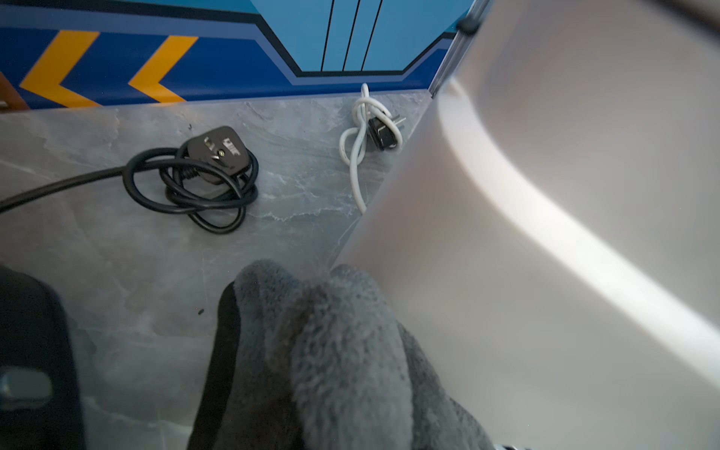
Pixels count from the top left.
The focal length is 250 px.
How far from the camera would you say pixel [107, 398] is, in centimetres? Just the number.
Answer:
15.4
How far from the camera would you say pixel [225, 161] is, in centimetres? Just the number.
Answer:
22.5
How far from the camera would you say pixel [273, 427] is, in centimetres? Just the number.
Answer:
5.8
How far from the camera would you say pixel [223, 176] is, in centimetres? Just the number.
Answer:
22.1
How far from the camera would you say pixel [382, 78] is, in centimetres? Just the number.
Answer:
45.1
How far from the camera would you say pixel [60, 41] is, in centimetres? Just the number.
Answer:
22.8
